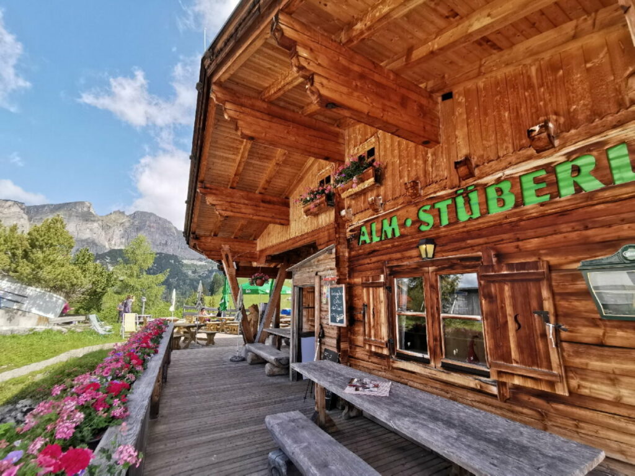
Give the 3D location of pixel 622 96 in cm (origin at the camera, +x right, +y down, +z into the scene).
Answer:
(277, -128, 265)

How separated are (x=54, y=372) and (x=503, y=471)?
13.8 meters

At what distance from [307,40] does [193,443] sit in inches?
215

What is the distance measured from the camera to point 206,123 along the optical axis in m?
6.21

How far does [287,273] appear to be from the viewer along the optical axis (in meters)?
14.9

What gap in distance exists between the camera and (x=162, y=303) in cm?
3350

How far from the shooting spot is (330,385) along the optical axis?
3.66m

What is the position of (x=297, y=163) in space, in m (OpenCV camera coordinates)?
(-0.57, -2.18, 8.51)

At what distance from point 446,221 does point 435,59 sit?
2.19m

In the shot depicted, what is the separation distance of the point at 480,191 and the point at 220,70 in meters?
4.34

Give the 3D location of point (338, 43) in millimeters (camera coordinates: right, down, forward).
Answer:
(251, -2349, 3520)

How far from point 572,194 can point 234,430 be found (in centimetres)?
536

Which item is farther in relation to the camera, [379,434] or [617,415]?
[379,434]

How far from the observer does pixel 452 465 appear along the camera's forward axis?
128 inches

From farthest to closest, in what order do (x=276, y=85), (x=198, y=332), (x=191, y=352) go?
(x=198, y=332), (x=191, y=352), (x=276, y=85)

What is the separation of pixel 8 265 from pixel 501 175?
3443 cm

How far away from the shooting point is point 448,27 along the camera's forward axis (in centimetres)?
343

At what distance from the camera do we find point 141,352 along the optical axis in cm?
484

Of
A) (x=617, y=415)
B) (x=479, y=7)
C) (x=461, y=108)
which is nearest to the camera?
(x=617, y=415)

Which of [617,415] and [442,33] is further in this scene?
[442,33]

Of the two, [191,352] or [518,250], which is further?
[191,352]

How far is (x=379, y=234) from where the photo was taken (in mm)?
5133

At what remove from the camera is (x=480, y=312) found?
11.5ft
